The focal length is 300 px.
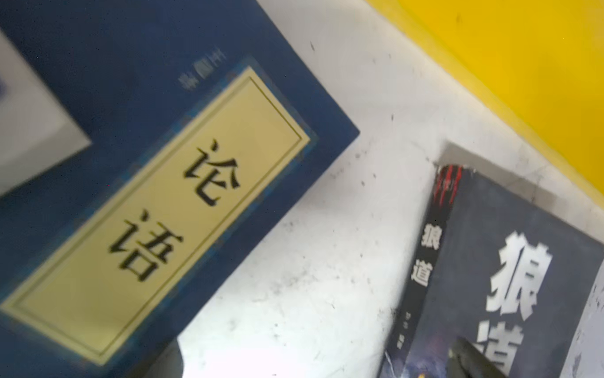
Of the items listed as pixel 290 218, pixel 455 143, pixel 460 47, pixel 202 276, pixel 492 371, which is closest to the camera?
pixel 492 371

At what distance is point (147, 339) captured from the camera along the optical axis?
0.308 ft

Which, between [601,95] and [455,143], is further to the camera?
[601,95]

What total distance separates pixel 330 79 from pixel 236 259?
0.077 m

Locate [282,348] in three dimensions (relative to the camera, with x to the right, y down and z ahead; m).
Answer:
(-0.008, 0.062, 0.126)

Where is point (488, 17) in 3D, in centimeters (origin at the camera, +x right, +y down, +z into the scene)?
(9.7, -8.4, 15.0)

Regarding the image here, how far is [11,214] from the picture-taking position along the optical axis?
7.7cm

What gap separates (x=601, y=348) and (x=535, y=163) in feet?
0.799

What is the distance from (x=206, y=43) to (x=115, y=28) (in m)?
0.023

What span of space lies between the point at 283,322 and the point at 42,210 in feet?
0.285

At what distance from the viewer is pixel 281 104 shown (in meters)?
0.105

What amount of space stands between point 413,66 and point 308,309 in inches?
4.66

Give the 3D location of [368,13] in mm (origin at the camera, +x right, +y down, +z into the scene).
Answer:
(30, -73, 130)

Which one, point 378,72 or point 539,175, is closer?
point 378,72

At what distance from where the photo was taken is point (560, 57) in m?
0.186

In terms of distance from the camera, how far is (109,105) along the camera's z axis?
0.279 feet

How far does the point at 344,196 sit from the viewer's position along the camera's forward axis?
13.2 cm

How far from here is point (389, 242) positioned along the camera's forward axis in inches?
5.80

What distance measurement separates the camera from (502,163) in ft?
0.612

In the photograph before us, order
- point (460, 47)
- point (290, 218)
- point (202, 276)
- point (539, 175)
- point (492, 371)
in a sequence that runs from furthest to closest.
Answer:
point (539, 175) → point (460, 47) → point (290, 218) → point (202, 276) → point (492, 371)

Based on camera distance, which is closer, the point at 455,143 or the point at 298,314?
the point at 298,314

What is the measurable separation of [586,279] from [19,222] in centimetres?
29.2

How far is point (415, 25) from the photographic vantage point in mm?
132
